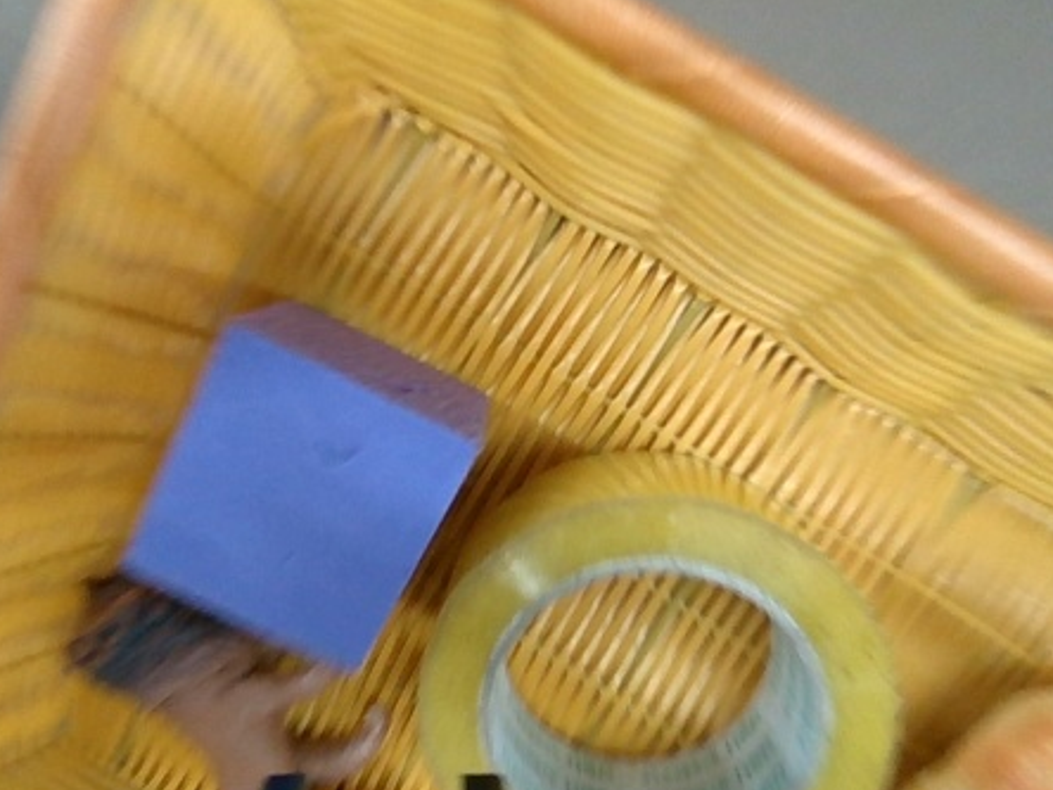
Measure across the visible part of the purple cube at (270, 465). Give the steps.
Real span ≈ 5.8 cm
Endpoints: (184, 425), (428, 540)
Span in pixels = √((428 - 184)² + (540 - 425)²) = 270 px
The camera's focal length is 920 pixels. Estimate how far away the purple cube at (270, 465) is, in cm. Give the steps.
Distance from the camera = focal length · real span / span in pixels = 920 · 5.8 / 270 = 19.8 cm
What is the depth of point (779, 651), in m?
0.25
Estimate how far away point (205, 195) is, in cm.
22.0
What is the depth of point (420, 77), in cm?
20.7
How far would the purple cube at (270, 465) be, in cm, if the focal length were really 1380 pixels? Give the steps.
Distance from the camera = focal length · real span / span in pixels = 1380 · 5.8 / 270 = 29.6 cm
